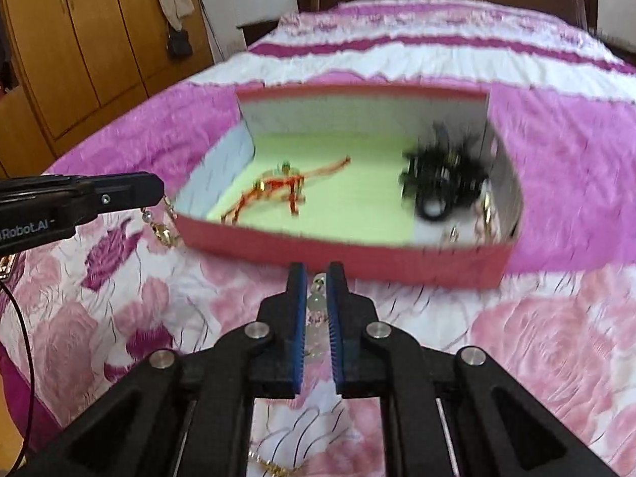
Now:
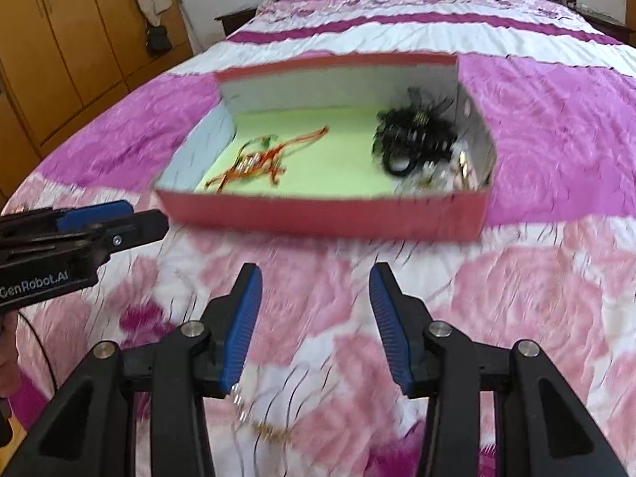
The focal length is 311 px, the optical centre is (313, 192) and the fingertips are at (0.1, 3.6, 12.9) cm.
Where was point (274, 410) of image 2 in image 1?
[282, 449]
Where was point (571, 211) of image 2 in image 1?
[590, 259]
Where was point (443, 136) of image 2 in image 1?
[471, 176]
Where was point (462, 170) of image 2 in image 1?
[486, 213]
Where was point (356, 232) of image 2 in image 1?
[375, 275]
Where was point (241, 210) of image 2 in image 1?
[257, 243]
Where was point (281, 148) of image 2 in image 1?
[302, 177]
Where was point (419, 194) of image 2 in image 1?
[445, 243]
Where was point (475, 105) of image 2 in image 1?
[502, 144]
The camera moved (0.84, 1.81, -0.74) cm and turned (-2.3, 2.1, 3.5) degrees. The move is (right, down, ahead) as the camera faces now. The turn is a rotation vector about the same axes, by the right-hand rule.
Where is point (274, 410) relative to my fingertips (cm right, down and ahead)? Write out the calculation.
In image 1: (282, 449)
Lens distortion: too large to triangulate
Depth by eye ≈ 14.1 cm
Right of the camera ≈ -2.2 cm
Down from the camera ≈ 12.1 cm
From the fingertips = (right, down, depth) − fingertips = (-2.2, 12.1, 14.1) − (0.1, 3.6, 12.9) = (-2.3, 8.5, 1.2) cm
Between the fingers? no
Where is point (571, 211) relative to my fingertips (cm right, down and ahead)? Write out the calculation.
In image 1: (590, 259)
Lens distortion: too large to triangulate
Depth by eye ≈ 18.5 cm
Right of the camera ≈ 20.7 cm
Down from the camera ≈ 1.5 cm
From the fingertips = (right, down, depth) − fingertips = (20.7, 1.5, 18.5) − (0.1, 3.6, 12.9) = (20.6, -2.1, 5.6) cm
Between the fingers? no
